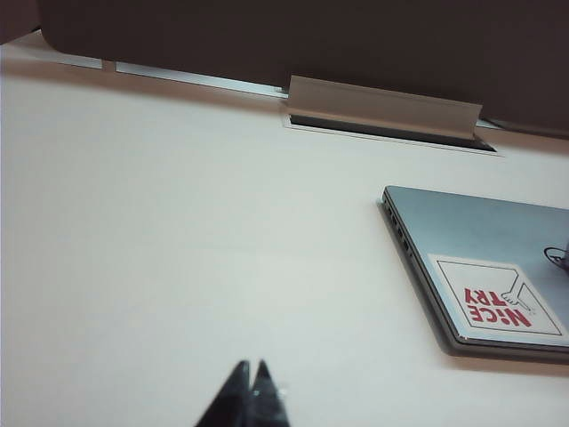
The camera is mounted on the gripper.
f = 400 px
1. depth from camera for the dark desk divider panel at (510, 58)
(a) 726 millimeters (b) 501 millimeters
(a)
